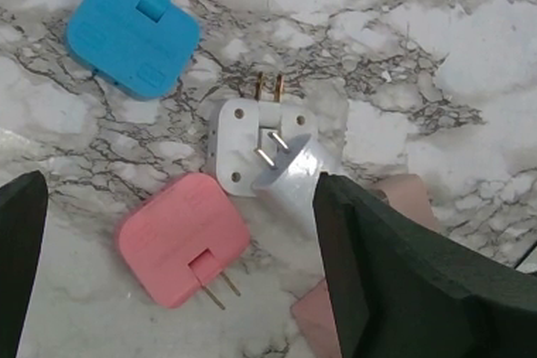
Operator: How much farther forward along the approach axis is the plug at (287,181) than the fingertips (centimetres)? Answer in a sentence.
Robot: The gripper's remaining advance to be level with the plug at (287,181) is 8.0 centimetres.
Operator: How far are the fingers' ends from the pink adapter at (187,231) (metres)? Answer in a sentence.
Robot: Distance from the claw tips to the pink adapter at (187,231) is estimated at 0.155 metres.
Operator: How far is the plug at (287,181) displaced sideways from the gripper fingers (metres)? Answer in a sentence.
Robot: The off-center distance of the plug at (287,181) from the gripper centerline is 0.048 metres right.
